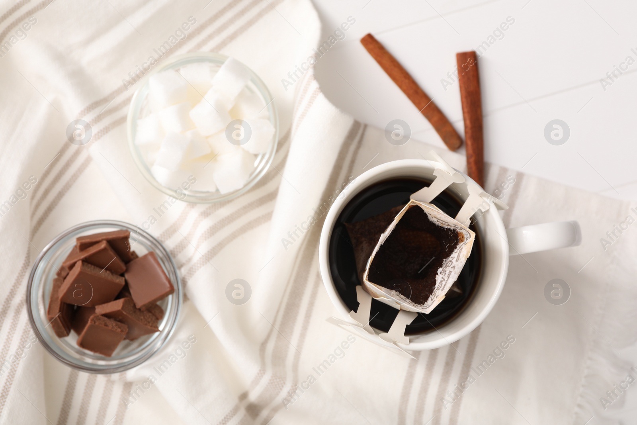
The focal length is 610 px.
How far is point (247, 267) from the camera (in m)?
0.32
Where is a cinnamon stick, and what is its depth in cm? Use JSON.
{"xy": [472, 114], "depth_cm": 31.3}
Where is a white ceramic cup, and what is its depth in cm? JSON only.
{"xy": [490, 251], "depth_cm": 25.9}
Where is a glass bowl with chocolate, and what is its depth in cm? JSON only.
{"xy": [103, 297], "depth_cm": 29.7}
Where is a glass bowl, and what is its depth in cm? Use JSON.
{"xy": [69, 342], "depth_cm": 30.7}
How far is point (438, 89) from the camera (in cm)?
31.8
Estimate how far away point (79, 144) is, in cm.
32.3
